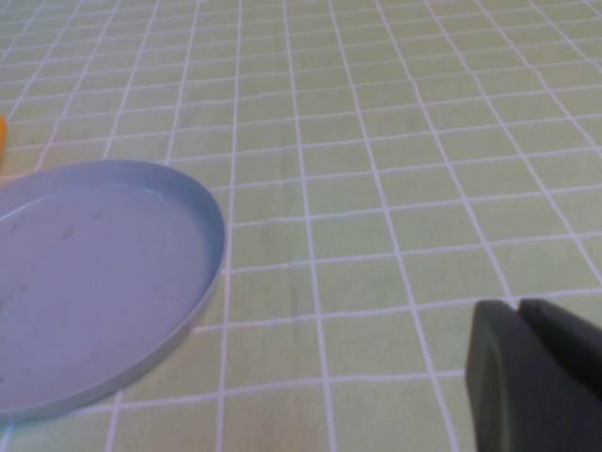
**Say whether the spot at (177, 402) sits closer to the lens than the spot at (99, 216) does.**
Yes

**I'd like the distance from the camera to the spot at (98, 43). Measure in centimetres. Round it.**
60

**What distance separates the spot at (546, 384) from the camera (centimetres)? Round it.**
8

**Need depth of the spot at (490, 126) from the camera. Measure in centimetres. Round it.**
42

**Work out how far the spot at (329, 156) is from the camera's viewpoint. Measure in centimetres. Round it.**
41

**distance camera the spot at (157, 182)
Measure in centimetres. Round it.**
39

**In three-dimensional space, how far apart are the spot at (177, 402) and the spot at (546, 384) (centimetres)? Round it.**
22

